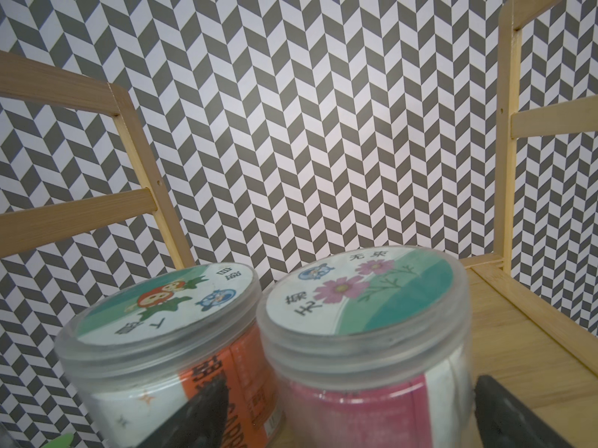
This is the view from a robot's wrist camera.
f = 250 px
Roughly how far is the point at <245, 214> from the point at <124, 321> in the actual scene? Roughly 12.1 inches.
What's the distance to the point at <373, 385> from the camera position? That's 2.9 inches.
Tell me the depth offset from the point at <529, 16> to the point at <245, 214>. The point at <245, 214> sits 9.6 inches further back.
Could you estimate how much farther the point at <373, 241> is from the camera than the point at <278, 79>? By about 2.3 inches.
